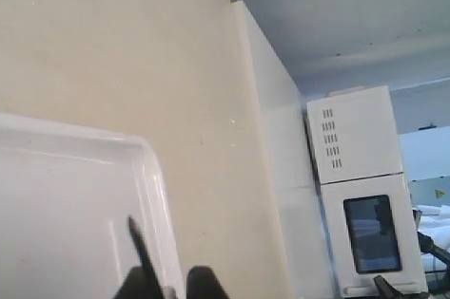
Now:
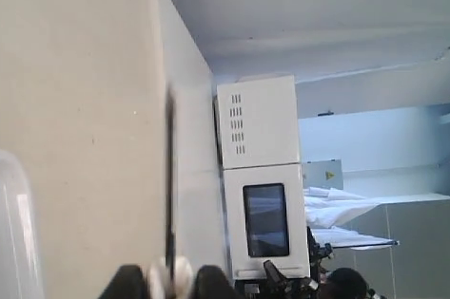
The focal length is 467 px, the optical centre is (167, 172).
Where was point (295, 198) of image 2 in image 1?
[402, 209]
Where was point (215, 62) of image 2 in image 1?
[302, 80]
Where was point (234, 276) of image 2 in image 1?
[342, 294]
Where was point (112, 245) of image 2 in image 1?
[224, 236]
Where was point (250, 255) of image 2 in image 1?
[358, 272]
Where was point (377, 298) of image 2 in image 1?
out of view
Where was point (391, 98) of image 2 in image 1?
out of view
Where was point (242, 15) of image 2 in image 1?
[326, 31]
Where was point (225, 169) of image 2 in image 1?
[323, 184]
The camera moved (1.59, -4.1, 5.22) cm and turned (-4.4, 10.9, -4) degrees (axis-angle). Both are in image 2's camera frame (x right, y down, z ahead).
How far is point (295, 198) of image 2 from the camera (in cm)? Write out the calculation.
Same point in image 1: (402, 209)
Lens distortion: small
With the camera's turn undone = (402, 209) rotated by (4.4, -10.9, 4) degrees = (297, 184)
Parallax in y = 184 - 198 = -14 px
Pixels from centre = 184 - 172 = 12 px
Depth = (focal length × move down - pixels from centre × move ahead) / parallax = (467 × (-4.1) - 12 × 5.22) / (-14) = (-1914.7 - 62.64) / (-14) = -1977.34 / (-14) = 141.2 cm
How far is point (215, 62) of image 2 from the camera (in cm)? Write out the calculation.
Same point in image 1: (302, 80)
Lens distortion: small
With the camera's turn undone = (302, 80) rotated by (4.4, -10.9, 4) degrees = (218, 53)
Parallax in y = 53 - 62 = -9 px, too small to triangulate
Estimated depth ≈ 170.7 cm
